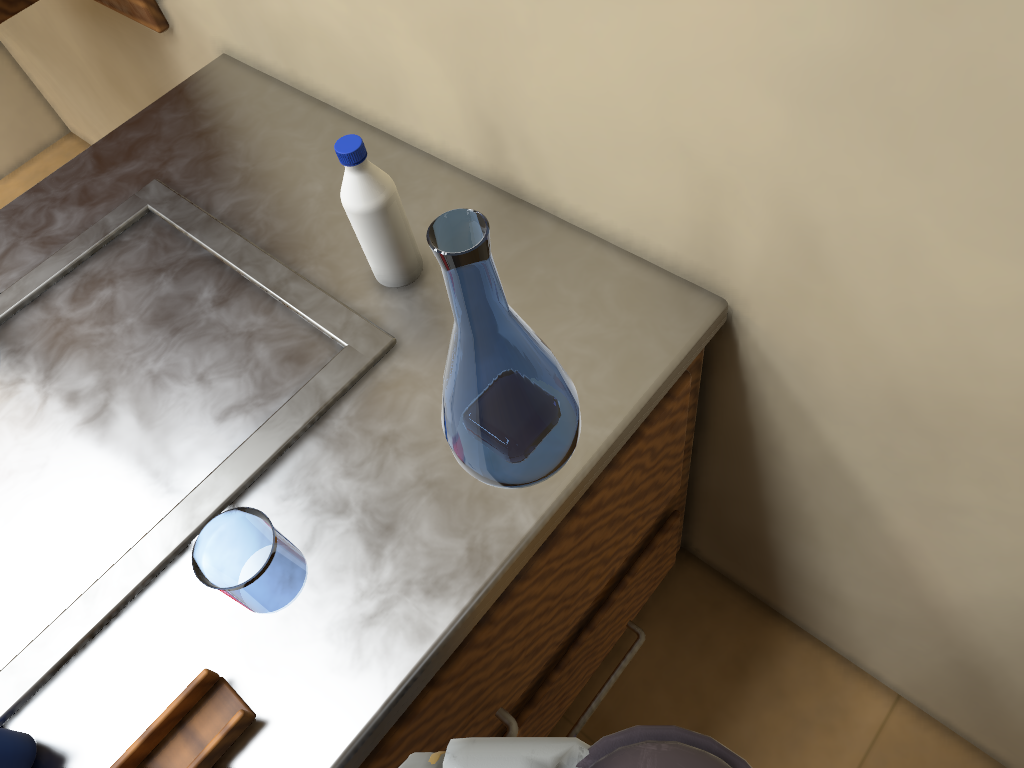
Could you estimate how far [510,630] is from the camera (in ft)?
2.987

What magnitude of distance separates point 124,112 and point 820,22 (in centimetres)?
219.9

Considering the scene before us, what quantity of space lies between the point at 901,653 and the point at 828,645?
0.214 m

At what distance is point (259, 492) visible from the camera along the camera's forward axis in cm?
87.6

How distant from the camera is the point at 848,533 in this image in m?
1.143

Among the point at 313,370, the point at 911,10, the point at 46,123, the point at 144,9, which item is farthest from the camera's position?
the point at 46,123

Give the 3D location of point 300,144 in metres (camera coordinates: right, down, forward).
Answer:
(-0.350, -0.397, 1.226)

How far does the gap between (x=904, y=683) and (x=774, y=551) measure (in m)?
0.368

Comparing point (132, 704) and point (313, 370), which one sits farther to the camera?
point (313, 370)

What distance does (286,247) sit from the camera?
1097mm

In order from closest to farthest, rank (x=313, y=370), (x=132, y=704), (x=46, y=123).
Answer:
(x=132, y=704) → (x=313, y=370) → (x=46, y=123)

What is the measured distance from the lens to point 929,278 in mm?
700

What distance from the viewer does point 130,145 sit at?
1295 millimetres

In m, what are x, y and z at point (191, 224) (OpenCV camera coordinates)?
(-0.493, -0.245, 1.138)

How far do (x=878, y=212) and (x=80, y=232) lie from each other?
3.769 ft

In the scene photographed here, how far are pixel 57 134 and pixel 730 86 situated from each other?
120.99 inches

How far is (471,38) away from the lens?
89.5cm

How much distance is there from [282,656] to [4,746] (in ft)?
0.864

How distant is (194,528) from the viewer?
2.786 ft

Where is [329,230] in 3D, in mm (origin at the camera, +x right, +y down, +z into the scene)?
(-272, -229, 1103)

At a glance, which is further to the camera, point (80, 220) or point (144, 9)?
point (144, 9)

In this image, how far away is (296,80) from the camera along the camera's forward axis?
1291 millimetres

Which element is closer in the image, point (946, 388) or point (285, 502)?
point (946, 388)
